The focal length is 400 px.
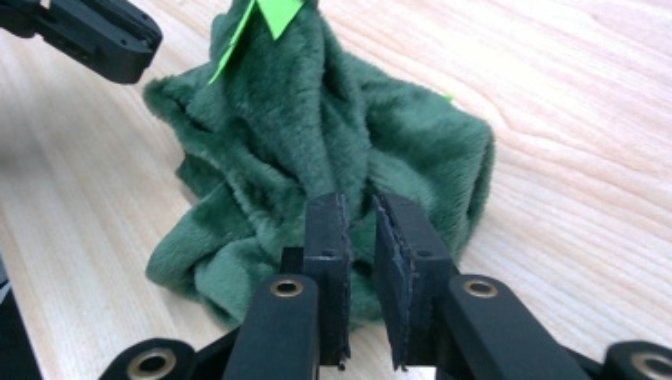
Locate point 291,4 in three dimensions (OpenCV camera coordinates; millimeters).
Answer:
(-13, -54, 116)

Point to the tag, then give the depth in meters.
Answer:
[275,10], 0.114 meters

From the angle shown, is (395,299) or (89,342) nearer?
(395,299)

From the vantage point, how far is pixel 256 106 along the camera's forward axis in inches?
4.95

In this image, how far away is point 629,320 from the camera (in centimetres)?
15.1

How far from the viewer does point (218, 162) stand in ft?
0.523

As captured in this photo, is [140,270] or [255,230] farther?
[140,270]

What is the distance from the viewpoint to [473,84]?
0.235 m

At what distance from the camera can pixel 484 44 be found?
0.254 meters

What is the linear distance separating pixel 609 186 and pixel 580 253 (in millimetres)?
40

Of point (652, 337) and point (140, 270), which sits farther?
point (140, 270)

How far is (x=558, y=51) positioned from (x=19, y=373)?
342mm

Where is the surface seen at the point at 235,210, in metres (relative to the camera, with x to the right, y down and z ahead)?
(-0.040, 0.008, 0.156)

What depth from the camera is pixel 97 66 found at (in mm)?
174

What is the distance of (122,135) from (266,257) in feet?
0.551

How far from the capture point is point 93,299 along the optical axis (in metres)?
0.190

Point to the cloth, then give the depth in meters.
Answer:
(304, 135), 0.120 meters

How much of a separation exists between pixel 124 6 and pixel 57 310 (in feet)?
0.490

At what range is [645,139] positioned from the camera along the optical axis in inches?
7.76
